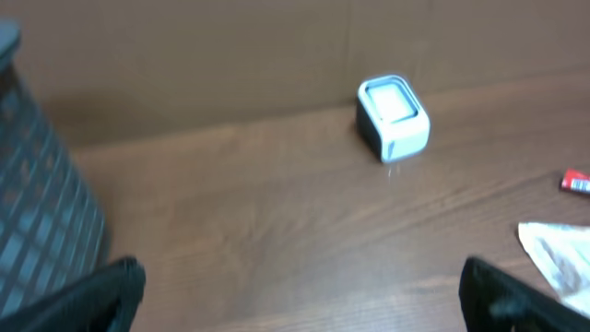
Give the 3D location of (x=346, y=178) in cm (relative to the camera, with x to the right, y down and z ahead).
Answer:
(8.1, 1.9, 49.2)

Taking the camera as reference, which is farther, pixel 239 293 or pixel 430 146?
pixel 430 146

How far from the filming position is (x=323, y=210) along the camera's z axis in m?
0.451

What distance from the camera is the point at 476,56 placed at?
60.2 cm

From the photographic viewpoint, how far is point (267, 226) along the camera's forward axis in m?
0.439

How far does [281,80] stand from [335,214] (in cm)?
28.2

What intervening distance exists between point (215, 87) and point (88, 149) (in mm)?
282

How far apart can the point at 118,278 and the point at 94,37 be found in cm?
53.1

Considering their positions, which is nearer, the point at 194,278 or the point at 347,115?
the point at 194,278

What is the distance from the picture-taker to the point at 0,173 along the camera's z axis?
0.785ft

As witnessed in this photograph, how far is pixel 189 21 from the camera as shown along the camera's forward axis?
0.477m

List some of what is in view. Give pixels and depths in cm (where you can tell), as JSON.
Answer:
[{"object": "grey mesh basket", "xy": [38, 212]}, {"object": "white barcode scanner", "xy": [393, 117], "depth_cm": 48.6}]

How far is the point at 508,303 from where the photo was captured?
0.068m

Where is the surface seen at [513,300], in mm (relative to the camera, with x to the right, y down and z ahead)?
(49, 30, 67)

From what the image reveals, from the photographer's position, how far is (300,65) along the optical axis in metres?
0.558

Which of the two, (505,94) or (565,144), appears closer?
(565,144)

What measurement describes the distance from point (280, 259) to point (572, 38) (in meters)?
0.730

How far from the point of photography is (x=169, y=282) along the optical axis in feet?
1.275
